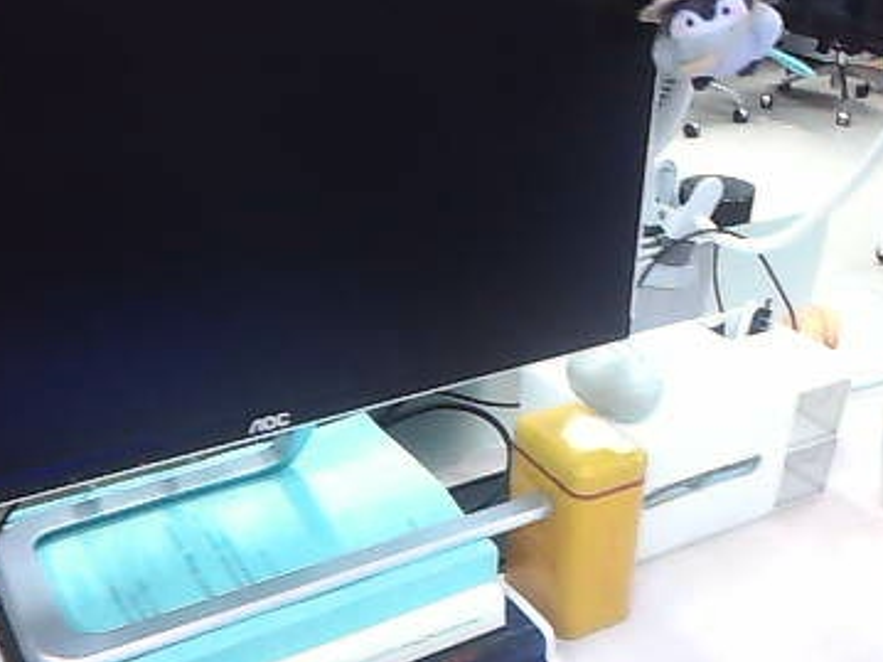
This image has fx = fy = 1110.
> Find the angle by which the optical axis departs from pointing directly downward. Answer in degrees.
63
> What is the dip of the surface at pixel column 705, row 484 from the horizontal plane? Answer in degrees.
90
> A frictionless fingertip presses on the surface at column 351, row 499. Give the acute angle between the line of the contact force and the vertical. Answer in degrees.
2
